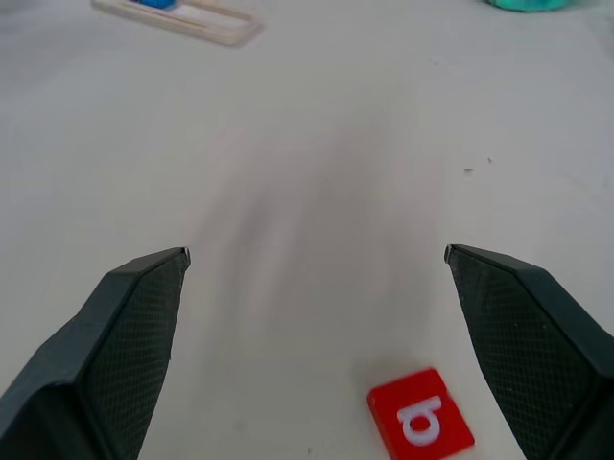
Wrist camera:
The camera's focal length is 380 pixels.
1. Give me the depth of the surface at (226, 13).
Along the camera's viewing axis, the surface at (226, 13) is 37.1 cm out.
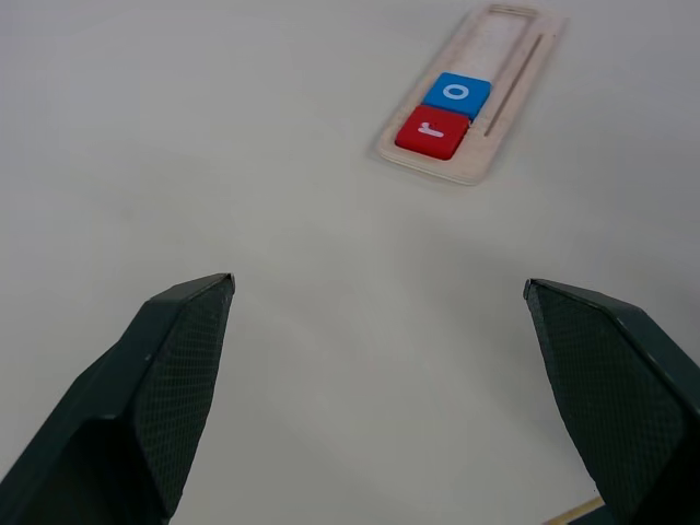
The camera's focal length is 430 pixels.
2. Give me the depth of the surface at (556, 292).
Along the camera's viewing axis, the surface at (556, 292) is 9.1 cm out.
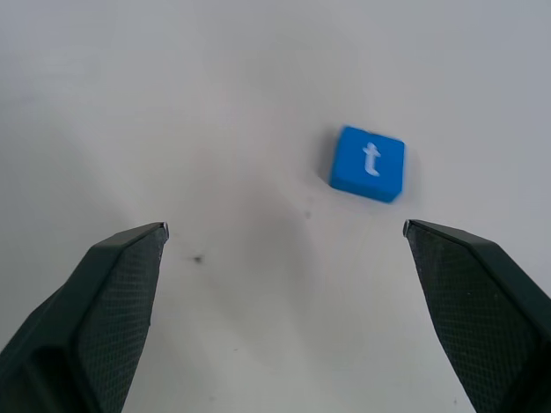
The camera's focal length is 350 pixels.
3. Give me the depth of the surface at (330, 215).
Along the camera's viewing axis, the surface at (330, 215) is 16.2 cm out.
